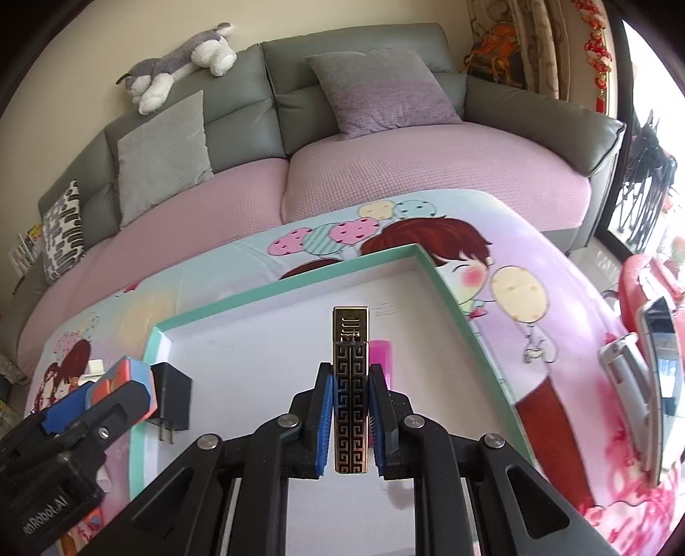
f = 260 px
In the comparison between the point at (196, 449) and the point at (326, 514), the closer to the camera is the point at (196, 449).
The straight-line distance between the point at (137, 397) and the point at (440, 241) is 294 mm.
The camera sees the point at (305, 159) at a depth of 624 mm.
The depth gap between the point at (459, 246) and the farther point at (448, 87) is 447 mm.
The point at (440, 241) is at a depth of 270 mm.
